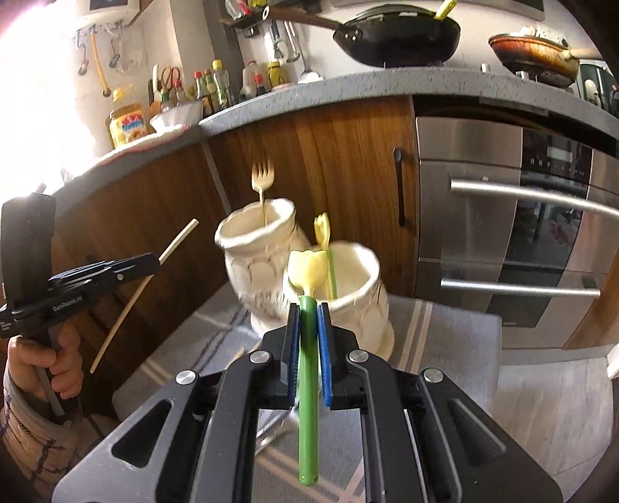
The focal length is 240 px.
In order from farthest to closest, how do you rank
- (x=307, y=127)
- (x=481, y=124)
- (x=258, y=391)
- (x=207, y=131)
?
(x=207, y=131) → (x=307, y=127) → (x=481, y=124) → (x=258, y=391)

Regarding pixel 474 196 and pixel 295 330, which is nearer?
pixel 295 330

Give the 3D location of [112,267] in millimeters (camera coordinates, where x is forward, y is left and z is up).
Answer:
(148, 159, -11)

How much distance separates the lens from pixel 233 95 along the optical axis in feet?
2.294

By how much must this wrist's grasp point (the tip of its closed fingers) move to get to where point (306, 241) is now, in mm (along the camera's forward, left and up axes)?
(111, 1, 49)

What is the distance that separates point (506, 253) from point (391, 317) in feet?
1.073

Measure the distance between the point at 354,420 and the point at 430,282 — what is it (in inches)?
15.54

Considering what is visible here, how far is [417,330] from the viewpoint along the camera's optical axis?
0.246 meters

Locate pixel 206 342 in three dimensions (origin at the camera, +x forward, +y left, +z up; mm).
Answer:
(302, 142, -126)

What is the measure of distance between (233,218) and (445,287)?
1.380 ft

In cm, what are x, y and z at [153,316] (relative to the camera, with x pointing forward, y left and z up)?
(42.7, 33.2, -13.5)

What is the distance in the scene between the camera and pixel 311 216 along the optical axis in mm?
524

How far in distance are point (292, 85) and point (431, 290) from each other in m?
0.779

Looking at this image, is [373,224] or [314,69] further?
[314,69]

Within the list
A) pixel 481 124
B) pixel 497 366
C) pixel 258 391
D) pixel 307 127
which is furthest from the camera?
pixel 307 127

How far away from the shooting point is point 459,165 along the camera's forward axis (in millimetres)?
324

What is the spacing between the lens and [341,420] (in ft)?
0.612

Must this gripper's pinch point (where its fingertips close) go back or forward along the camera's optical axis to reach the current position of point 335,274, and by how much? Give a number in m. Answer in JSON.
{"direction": "forward", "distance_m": 0.087}

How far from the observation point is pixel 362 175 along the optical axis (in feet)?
1.367

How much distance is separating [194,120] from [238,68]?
0.466m

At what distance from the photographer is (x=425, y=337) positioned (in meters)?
0.236

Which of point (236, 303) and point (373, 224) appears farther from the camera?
point (373, 224)

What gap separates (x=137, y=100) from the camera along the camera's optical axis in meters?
0.618

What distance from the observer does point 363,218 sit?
1.544 ft

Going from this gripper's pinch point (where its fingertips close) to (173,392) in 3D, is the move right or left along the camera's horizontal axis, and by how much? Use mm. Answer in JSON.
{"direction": "left", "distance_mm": 43}

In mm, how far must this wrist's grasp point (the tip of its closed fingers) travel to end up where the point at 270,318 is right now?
119

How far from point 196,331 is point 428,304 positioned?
1.094 ft
